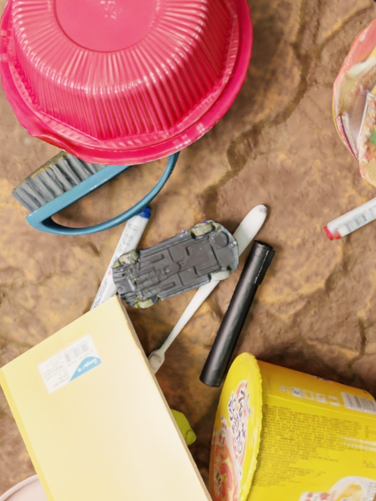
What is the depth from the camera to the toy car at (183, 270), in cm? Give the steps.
Edge pixels: (116, 288), (236, 240)
True span parallel to the image plane: about 10.5 cm
Span in pixels = sqrt((236 - 116)^2 + (288 - 240)^2) = 129 px
Focal length: about 740 px
Depth = focal length * true span / span in pixels = 740 * 10.5 / 129 = 60.2 cm
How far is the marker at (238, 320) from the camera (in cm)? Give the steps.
Edge pixels: (266, 243), (207, 385)
True span parallel to the image plane: about 13.0 cm
Span in pixels = sqrt((266 - 207)^2 + (385 - 243)^2) = 154 px
Depth = focal length * true span / span in pixels = 740 * 13.0 / 154 = 62.5 cm
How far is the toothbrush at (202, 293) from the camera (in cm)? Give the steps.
Edge pixels: (264, 204), (151, 371)
True span parallel to the image plane: about 17.1 cm
Span in pixels = sqrt((264 - 151)^2 + (371 - 204)^2) = 202 px
Depth = focal length * true span / span in pixels = 740 * 17.1 / 202 = 62.6 cm
